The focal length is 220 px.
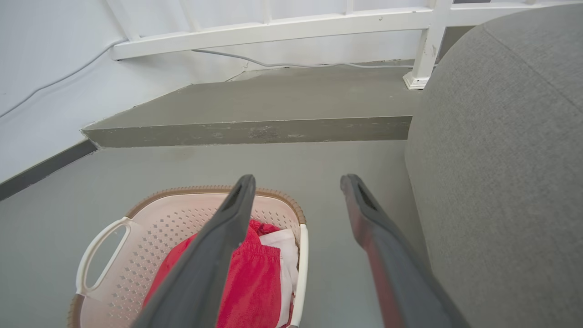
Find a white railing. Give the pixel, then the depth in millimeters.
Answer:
(282, 31), 540 millimeters

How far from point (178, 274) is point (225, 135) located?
597 mm

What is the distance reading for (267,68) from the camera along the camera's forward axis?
0.818 meters

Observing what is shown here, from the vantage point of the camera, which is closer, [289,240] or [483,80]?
[483,80]

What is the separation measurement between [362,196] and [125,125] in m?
0.788

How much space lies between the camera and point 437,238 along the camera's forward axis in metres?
0.246

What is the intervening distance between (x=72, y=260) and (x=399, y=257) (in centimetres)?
65.9

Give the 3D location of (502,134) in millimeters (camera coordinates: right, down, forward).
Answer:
(165, -22, 168)

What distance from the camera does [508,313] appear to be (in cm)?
13.6

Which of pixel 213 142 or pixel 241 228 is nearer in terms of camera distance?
pixel 241 228

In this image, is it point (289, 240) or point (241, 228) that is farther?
point (289, 240)

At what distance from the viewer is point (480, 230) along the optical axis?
6.83 inches

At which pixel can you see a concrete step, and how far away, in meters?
(245, 129), 0.604 meters

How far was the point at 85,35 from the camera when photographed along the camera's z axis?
0.567 meters

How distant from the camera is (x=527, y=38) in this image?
0.184 m

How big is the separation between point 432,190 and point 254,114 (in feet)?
1.542

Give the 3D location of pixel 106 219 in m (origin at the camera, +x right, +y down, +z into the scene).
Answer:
(-0.444, 0.137, 0.518)

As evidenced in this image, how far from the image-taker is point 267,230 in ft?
1.226

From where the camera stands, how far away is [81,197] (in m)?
0.581
